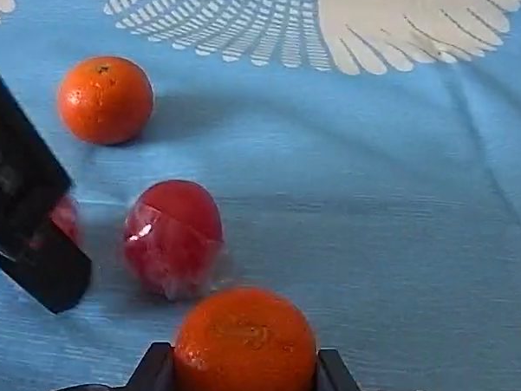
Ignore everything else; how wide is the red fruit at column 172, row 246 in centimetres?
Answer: About 2.8 cm
